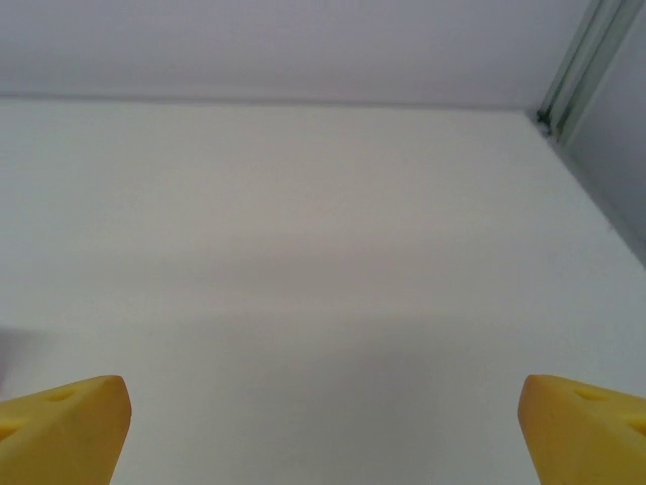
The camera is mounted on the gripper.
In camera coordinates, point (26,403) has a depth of 0.08 metres.
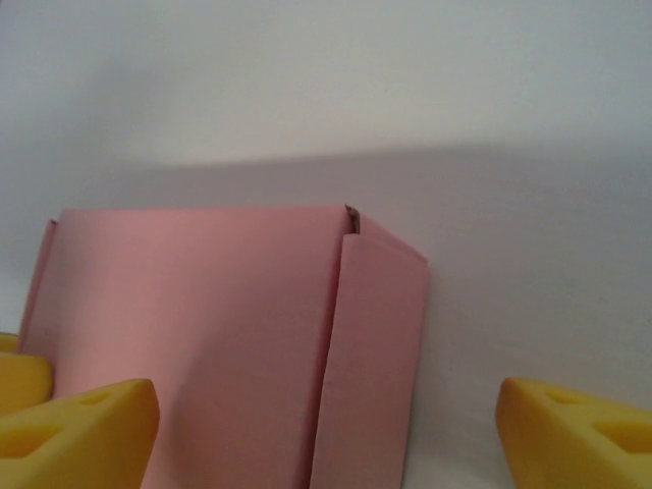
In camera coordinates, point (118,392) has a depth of 0.08 metres.
